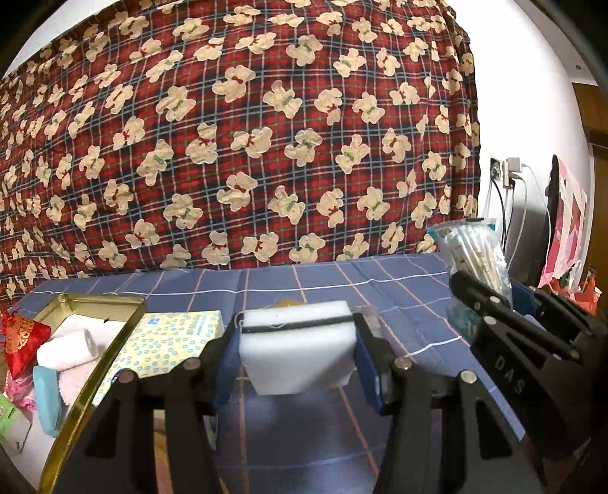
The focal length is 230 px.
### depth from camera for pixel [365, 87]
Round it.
37 cm

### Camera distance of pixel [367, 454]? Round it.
12 cm

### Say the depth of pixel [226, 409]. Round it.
16 cm

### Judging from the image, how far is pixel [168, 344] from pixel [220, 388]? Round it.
13 cm

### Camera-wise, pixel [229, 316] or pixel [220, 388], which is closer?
pixel [220, 388]

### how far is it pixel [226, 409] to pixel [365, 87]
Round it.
57 cm

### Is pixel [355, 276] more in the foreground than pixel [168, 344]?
no

